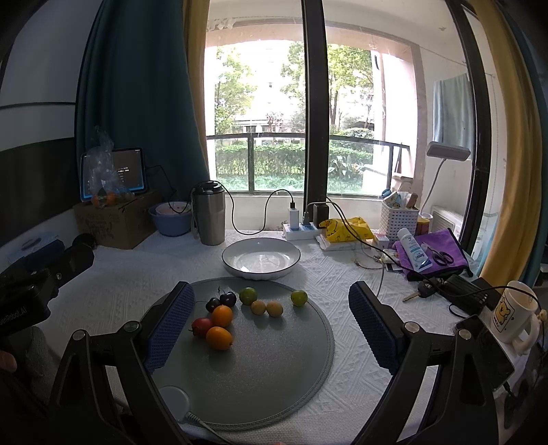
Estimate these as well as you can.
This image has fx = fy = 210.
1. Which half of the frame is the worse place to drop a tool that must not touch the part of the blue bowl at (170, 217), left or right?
left
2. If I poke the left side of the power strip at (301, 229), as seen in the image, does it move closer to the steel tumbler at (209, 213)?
no
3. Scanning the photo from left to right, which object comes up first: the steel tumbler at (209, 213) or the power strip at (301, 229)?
the steel tumbler
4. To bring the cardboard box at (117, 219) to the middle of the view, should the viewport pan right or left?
left
